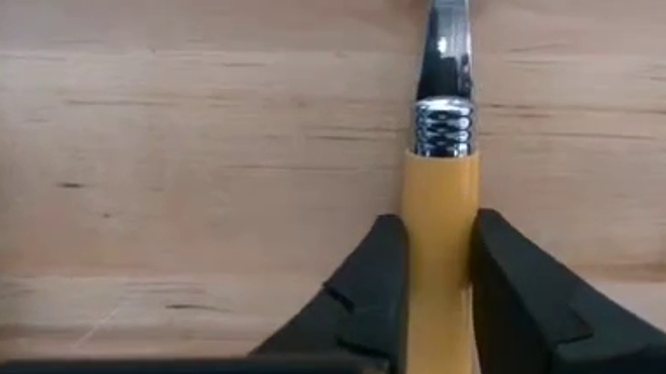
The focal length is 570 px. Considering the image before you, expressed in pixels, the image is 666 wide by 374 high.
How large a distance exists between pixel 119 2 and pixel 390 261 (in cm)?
6.9

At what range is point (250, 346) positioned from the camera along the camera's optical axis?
12.9cm

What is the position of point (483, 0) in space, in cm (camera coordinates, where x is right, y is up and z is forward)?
(2.8, 3.4, 10.0)

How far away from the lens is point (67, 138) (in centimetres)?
11.5

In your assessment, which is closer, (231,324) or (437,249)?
(437,249)

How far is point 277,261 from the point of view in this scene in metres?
0.12

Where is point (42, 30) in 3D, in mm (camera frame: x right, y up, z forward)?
(-54, 29, 108)

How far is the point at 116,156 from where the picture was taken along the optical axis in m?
0.12

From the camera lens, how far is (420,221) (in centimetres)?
10.2

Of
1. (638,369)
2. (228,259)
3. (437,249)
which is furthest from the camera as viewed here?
(228,259)

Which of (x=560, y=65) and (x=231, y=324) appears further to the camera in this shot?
(x=231, y=324)

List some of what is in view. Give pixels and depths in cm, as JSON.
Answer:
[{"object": "table", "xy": [74, 88], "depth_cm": 11.1}, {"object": "spoon", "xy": [441, 35], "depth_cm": 9.6}]

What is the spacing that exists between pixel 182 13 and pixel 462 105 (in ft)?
0.18

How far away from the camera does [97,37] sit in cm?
10.8

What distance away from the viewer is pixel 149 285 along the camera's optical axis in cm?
12.5

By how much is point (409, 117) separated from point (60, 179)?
71mm

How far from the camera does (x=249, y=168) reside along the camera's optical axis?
0.12 m
